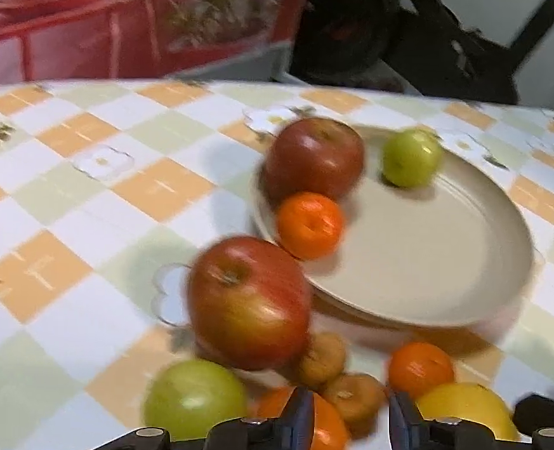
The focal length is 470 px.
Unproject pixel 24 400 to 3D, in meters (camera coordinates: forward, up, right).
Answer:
(0.200, -0.081, -0.129)

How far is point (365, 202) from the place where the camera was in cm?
33.5

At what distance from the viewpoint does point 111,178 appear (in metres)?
0.330

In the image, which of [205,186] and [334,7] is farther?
[334,7]

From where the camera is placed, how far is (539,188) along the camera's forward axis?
1.313 feet

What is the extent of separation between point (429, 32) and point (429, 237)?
105.3 cm

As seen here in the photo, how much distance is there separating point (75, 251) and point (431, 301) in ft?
0.725

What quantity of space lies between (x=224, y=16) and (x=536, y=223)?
94.5cm

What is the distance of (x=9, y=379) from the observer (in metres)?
0.206

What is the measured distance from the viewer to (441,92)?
48.65 inches

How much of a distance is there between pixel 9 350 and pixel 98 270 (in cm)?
7.2

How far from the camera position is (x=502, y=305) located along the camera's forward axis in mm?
253

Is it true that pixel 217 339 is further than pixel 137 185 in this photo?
No

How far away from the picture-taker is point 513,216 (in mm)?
319

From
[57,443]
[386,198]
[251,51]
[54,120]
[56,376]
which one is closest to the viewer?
[57,443]

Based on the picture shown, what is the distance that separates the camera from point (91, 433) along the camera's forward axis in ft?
0.636

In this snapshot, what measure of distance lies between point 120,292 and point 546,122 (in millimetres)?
550

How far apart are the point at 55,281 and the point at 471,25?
143.1 cm

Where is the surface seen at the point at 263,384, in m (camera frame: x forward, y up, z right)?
(0.225, -0.078, -0.008)

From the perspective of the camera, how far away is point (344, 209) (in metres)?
0.325

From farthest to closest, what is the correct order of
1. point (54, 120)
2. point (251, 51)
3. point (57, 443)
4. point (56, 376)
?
point (251, 51)
point (54, 120)
point (56, 376)
point (57, 443)

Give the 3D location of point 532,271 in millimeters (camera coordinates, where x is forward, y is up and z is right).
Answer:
(271, -27, 162)

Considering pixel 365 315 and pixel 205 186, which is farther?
pixel 205 186
